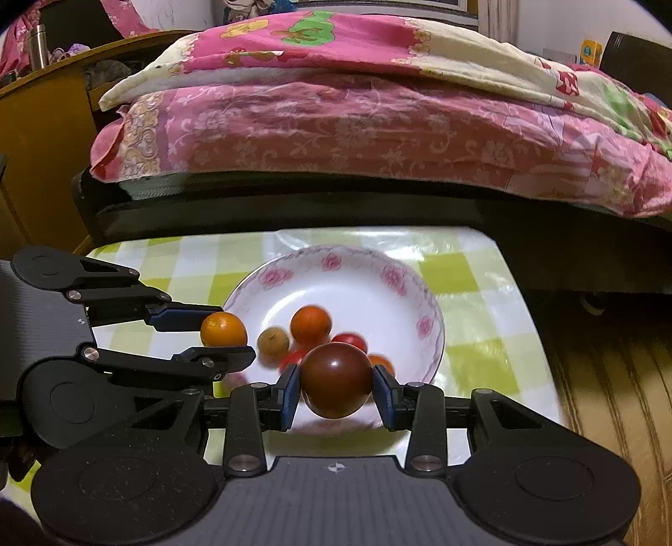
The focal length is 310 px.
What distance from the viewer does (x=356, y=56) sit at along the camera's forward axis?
271 millimetres

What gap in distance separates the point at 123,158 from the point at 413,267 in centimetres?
38.8

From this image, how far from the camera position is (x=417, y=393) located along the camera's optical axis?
10.1cm

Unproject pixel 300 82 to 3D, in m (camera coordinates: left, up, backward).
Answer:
(0.041, 0.232, -0.280)

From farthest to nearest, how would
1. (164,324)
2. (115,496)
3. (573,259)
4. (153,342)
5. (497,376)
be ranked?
1. (573,259)
2. (153,342)
3. (497,376)
4. (164,324)
5. (115,496)

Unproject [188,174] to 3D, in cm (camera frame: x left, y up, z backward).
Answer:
(18.9, 15.3, -33.9)

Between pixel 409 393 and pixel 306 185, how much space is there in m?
0.292

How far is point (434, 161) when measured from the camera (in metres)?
0.306

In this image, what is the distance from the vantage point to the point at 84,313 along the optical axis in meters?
0.104

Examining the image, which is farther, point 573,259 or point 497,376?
point 573,259

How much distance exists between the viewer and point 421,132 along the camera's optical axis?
0.287m

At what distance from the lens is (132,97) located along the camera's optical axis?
0.302 metres

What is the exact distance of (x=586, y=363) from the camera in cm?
50.9

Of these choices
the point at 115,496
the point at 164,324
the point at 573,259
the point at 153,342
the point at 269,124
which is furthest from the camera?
the point at 573,259

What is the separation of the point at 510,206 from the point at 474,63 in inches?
7.47

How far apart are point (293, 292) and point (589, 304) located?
73.9 cm

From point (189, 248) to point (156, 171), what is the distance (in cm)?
11.5

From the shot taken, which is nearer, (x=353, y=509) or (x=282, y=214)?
(x=353, y=509)

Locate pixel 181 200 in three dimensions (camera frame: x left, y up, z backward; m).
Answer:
(0.196, 0.120, -0.342)

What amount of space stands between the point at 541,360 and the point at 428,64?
0.339 meters

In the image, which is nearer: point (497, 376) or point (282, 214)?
point (497, 376)

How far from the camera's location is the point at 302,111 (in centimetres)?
28.4

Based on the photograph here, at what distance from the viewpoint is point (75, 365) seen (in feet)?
0.272
